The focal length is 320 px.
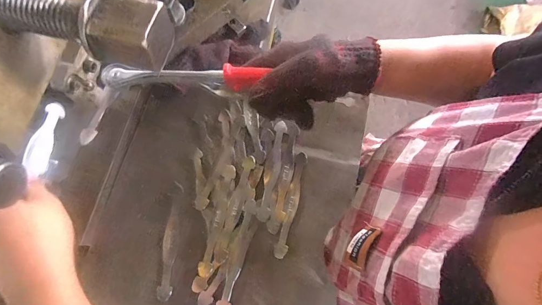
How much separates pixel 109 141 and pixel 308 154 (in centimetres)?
27.8

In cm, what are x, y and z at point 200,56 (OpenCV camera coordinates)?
(-10.2, -14.0, 46.6)

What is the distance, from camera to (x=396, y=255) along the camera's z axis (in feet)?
0.790

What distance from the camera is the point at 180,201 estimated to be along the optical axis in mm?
439

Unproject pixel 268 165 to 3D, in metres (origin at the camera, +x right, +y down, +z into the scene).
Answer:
(-0.004, 0.018, 0.456)

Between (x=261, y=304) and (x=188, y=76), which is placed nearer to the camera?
(x=188, y=76)

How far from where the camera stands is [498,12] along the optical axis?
156.6 cm

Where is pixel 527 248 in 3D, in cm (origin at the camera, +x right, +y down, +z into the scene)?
(15.8, 5.9, 19.2)

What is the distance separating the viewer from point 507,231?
0.203 metres

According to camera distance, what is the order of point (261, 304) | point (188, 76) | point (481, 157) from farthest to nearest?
point (261, 304) → point (188, 76) → point (481, 157)

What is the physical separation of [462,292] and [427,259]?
2.7 cm

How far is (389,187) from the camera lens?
292 mm

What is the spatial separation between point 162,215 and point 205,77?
205mm

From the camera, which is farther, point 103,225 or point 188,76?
point 103,225

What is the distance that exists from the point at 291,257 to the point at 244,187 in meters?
0.113

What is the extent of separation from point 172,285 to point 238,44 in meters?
0.358

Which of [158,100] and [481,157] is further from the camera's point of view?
[158,100]

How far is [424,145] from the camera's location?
0.280 metres

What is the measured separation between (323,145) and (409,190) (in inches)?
8.24

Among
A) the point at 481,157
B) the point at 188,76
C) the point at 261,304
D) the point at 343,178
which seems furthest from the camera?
the point at 343,178

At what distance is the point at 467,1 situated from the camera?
1799 mm

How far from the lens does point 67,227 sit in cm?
27.0

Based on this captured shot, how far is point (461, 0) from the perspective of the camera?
1.806 meters
